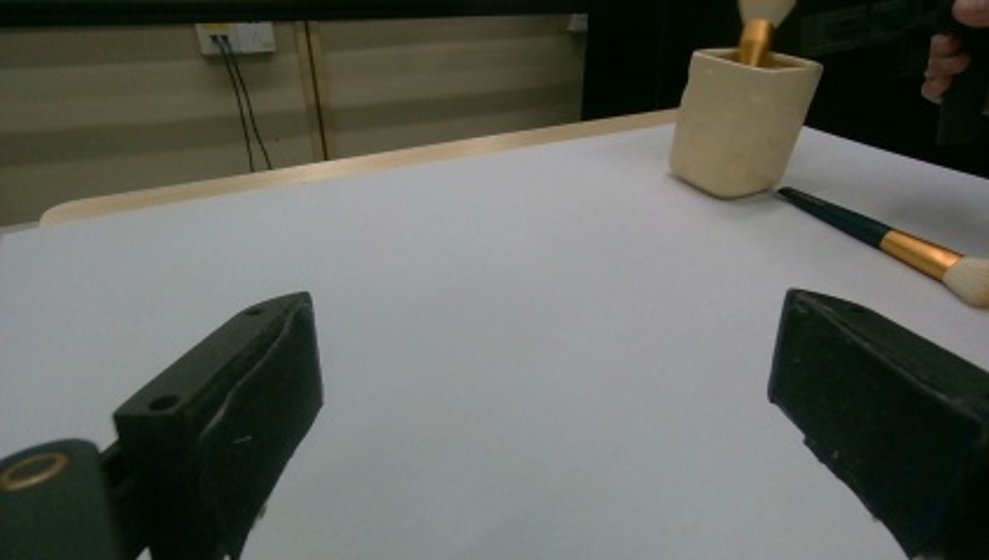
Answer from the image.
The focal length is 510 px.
> Please check if the cream wooden cup at (747, 101)'s width goes beyond 4.4 centimetres.
yes
> Say the depth of the cream wooden cup at (747, 101). In centimeters, please. Leave out the unit.
39.0
